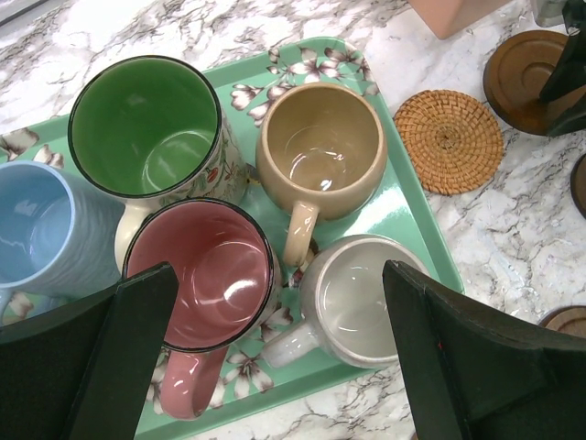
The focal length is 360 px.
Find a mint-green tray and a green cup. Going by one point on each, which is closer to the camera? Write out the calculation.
Mint-green tray: at (249, 84), depth ~ 35.9 cm
Green cup: at (151, 139), depth ~ 31.1 cm
Compare the depths: 31.1 < 35.9
Closer to the camera: green cup
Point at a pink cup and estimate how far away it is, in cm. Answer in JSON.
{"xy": [221, 256], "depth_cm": 31.0}
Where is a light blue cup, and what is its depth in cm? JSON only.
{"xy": [58, 220], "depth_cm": 31.9}
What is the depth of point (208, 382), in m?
0.229
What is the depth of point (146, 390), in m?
0.119
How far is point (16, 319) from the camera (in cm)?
31.5
